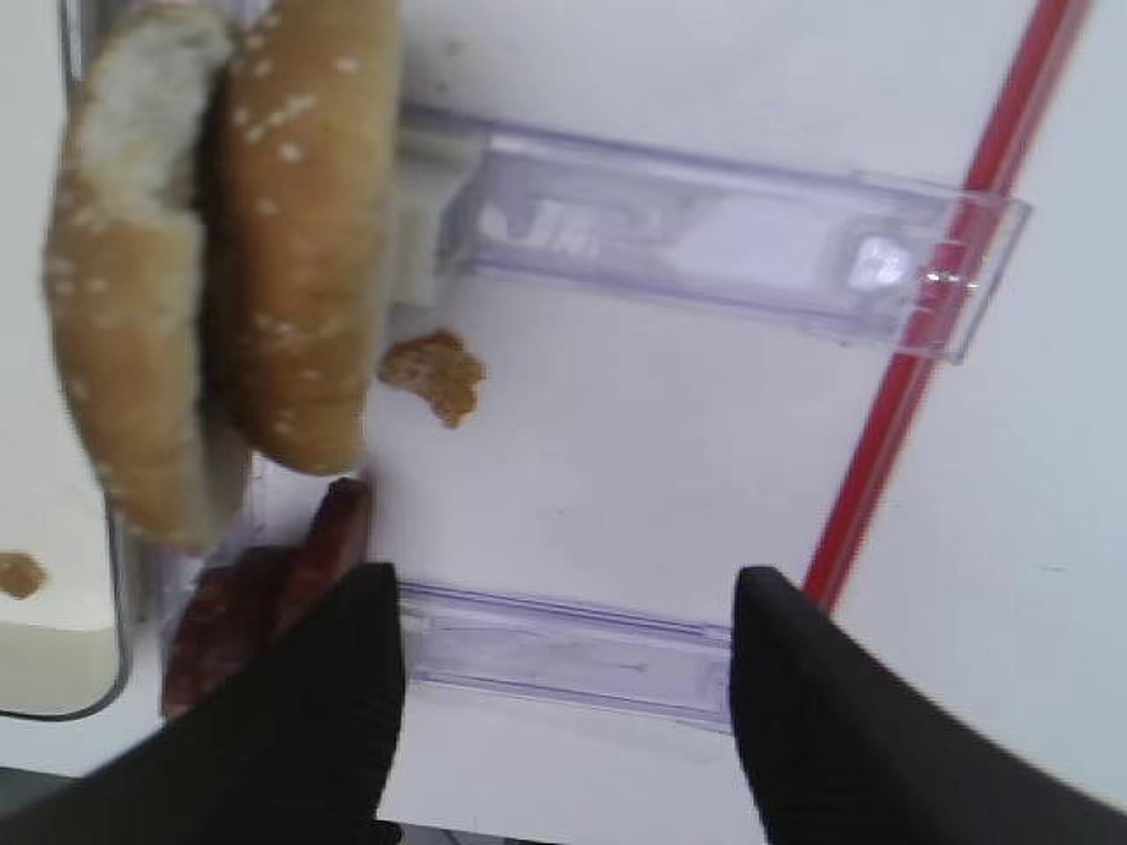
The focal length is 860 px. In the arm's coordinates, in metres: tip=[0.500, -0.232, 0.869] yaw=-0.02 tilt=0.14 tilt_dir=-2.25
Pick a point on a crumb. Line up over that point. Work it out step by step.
Crumb: pixel (432, 368)
Going straight down, the gripper lands at: (601, 337)
Gap right in the picture ≈ -0.042 m
Gap up in the picture ≈ -0.009 m
Picture right, in the arm's axes = (cos(yaw), sin(yaw)) = (cos(-0.02), sin(-0.02)) = (1.000, -0.020)
Picture up, in the arm's axes = (-sin(yaw), cos(yaw)) = (0.020, 1.000)
Move = gap right × picture right + gap up × picture up = -0.042 × (1.000, -0.020) + (-0.009) × (0.020, 1.000) = (-0.042, -0.008) m
Target = tip + move = (0.500, -0.232) + (-0.042, -0.008) = (0.458, -0.240) m
Length of the move = √((-0.042)² + (-0.008)²) = 0.043 m
Lined up before the move (within 0.02 m)? 0.043 ≥ 0.02, so no
